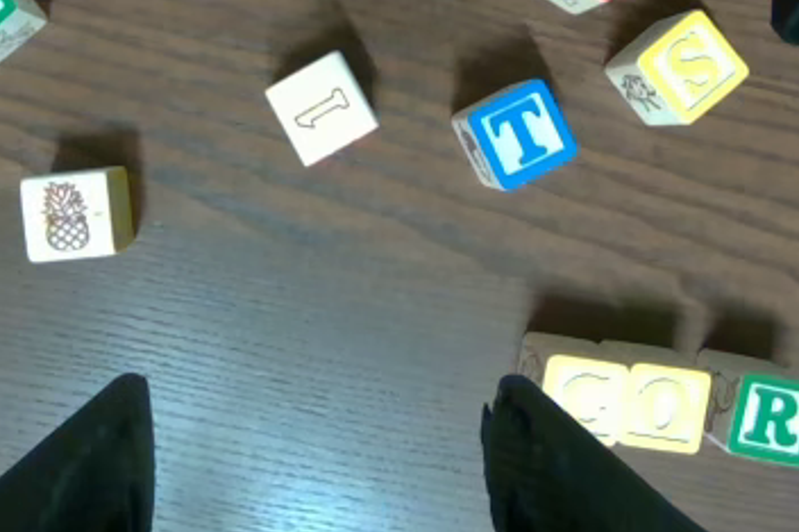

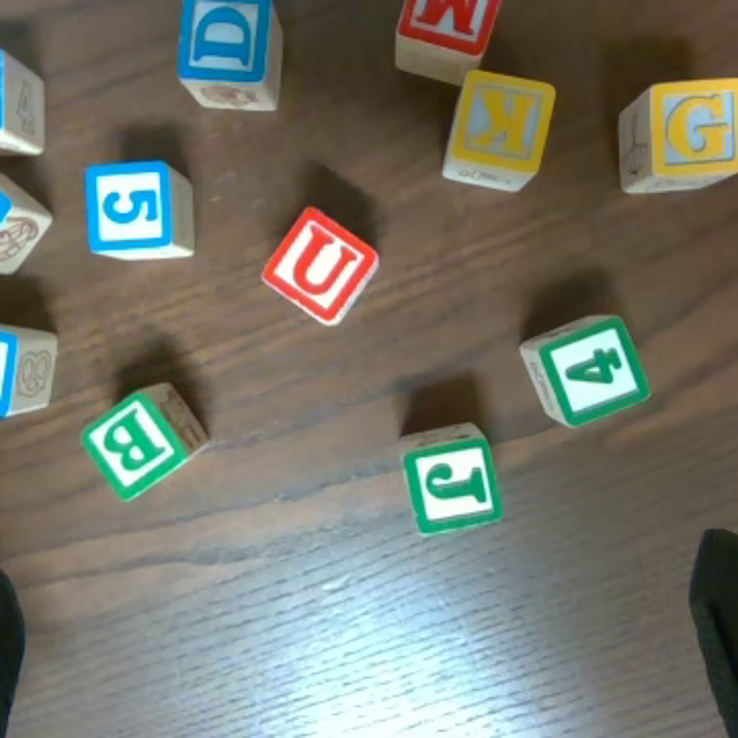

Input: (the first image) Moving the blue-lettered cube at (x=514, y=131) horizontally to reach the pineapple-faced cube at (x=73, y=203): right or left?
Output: left
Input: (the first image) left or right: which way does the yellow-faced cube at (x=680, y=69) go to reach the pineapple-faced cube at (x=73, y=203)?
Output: left
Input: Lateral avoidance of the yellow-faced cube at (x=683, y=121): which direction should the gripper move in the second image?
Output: left
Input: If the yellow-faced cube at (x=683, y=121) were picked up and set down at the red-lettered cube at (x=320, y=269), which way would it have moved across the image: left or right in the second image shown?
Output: left
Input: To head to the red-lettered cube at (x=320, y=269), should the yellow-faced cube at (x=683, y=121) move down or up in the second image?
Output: down
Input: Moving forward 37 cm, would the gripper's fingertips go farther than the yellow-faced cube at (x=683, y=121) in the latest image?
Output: Yes.
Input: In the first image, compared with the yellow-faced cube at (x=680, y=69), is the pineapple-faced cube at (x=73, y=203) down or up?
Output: down
